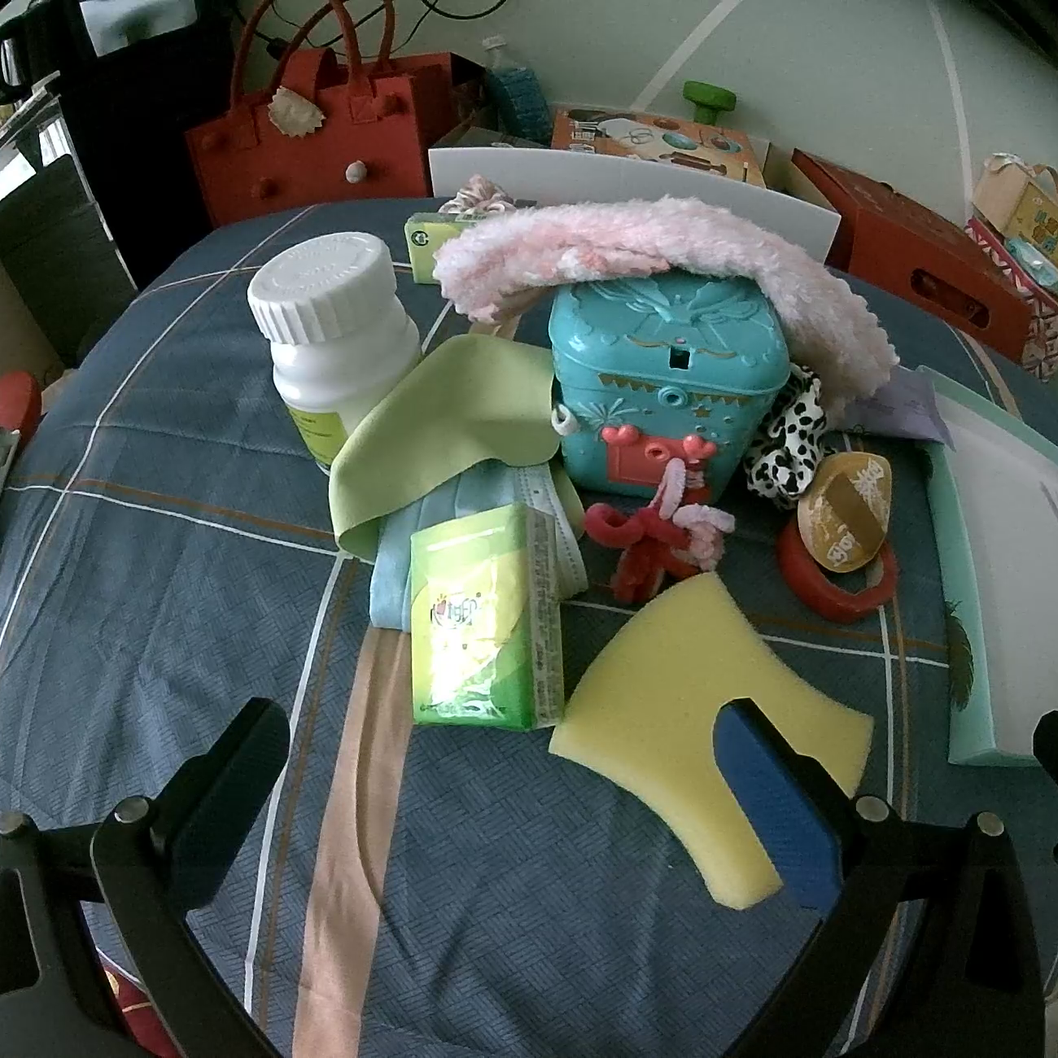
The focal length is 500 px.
the green pack near 485,608 width (real): 46 mm
